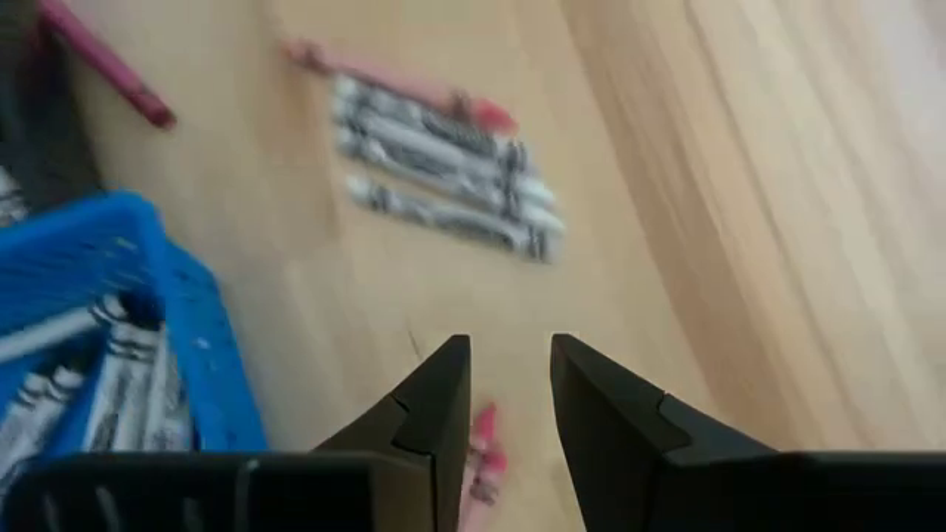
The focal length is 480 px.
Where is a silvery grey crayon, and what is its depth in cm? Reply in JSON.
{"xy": [488, 145], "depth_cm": 18.0}
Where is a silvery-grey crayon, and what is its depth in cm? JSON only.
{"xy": [464, 222], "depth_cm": 17.7}
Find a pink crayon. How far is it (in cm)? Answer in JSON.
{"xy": [484, 492], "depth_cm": 16.3}
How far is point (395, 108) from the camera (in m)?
0.181
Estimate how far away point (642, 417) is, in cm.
6.7
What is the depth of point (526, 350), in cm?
17.7
